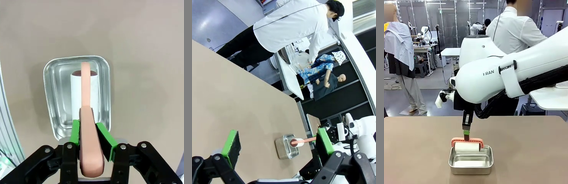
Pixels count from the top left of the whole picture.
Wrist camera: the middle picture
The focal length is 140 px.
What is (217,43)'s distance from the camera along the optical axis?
1868 millimetres

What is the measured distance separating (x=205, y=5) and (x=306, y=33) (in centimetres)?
200.0

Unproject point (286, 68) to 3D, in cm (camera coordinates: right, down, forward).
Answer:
(2.6, -28.3, 163.4)

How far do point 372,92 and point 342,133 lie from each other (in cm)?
279.8

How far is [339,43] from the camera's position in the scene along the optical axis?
3.308m

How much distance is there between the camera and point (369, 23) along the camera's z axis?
9.440 feet

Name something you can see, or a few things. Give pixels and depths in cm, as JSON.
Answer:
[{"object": "white shirt", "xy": [287, 26], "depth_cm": 111.2}, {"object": "table", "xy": [222, 103], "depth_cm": 44.6}, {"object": "pan", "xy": [284, 148], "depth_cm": 62.4}]

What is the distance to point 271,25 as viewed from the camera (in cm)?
112.2

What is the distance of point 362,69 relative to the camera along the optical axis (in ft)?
9.480

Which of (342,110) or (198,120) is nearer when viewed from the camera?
(198,120)

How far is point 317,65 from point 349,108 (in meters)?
1.558

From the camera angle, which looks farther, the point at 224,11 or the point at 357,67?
the point at 357,67

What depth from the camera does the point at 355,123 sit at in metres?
0.569

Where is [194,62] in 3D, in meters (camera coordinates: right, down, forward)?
(-0.290, -0.096, 0.384)

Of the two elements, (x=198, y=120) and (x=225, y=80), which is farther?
(x=225, y=80)

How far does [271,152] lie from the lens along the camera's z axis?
601 mm

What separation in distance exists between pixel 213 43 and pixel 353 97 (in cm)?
306.1

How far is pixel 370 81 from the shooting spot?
276.2cm
